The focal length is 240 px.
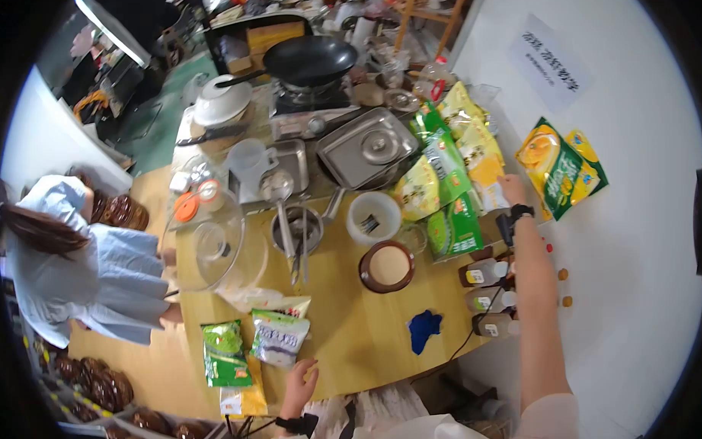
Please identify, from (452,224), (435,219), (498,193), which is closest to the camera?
(498,193)

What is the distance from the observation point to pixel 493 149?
53.1 centimetres

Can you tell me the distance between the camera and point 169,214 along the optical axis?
0.62 metres

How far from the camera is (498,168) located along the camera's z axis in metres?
0.52

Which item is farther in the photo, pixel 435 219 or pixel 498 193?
pixel 435 219

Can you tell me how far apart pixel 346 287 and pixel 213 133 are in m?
0.68

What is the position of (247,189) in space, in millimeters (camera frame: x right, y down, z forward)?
(-307, -90, 642)

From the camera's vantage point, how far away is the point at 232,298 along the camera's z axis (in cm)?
47.9

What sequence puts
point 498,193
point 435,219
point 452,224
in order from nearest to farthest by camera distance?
point 498,193 → point 452,224 → point 435,219

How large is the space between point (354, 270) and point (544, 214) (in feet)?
2.03

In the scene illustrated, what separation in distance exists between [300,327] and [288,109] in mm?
693

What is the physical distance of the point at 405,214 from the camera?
67.7 centimetres

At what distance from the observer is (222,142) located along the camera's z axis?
0.70 m

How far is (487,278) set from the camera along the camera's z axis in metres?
0.56

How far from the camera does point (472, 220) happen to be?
0.54 metres

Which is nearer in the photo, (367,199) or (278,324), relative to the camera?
(278,324)

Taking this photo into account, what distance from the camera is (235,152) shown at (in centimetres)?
59.9

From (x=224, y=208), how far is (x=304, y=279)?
13.02 inches

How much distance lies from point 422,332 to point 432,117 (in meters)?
0.66

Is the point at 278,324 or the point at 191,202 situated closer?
the point at 278,324

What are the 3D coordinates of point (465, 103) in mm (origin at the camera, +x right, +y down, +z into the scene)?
(355, -363, 603)

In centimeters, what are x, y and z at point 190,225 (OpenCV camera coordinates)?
(-51.5, 1.7, 62.2)

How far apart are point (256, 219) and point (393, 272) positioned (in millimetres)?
419
